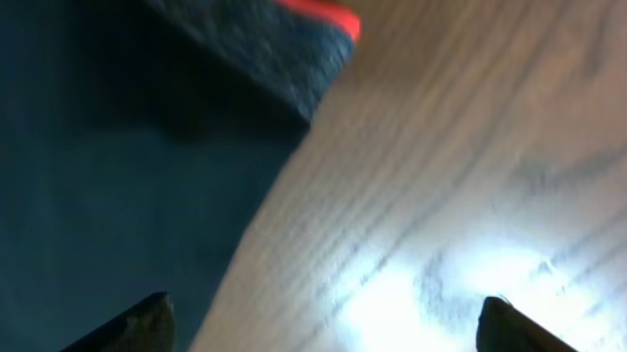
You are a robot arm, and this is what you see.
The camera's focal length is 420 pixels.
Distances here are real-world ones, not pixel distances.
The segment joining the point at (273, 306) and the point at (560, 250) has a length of 137 mm.
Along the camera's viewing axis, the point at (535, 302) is 193 mm out.
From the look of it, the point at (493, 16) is 169 mm from the camera.
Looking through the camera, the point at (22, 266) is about 202 mm away.
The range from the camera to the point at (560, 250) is 187 mm.
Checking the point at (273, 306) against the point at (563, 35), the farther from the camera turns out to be the point at (273, 306).
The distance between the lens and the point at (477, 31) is 170 mm.
